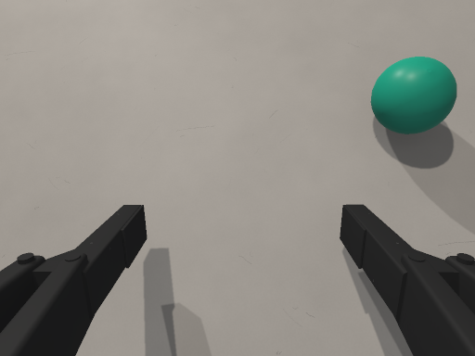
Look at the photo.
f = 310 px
Measured from the camera, the ball at (414, 95) is 15 cm away.
Measured along the approach axis, the fingertips are short of the surface at (212, 62) by 9 cm.
The gap from the gripper tips to the surface at (445, 31) is around 19 cm.
The left/right displacement of the ball at (414, 95) relative to the tool tip is 8 cm to the right.
Counting only the direction the gripper points, the surface at (14, 182) is ahead of the jaw tips by 4 cm.
